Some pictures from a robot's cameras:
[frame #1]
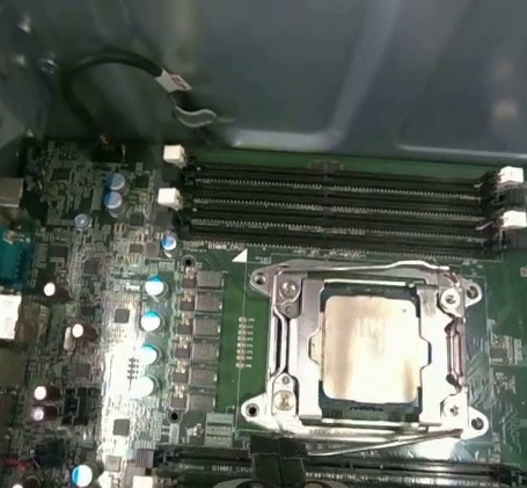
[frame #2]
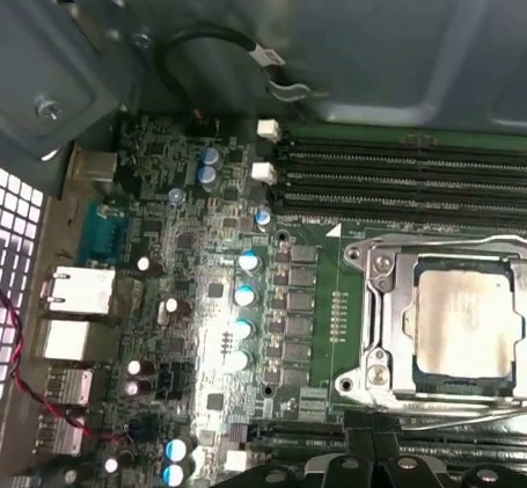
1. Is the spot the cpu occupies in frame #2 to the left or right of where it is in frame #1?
Right
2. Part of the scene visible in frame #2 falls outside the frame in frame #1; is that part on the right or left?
Left
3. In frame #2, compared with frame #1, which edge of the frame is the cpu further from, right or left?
Left
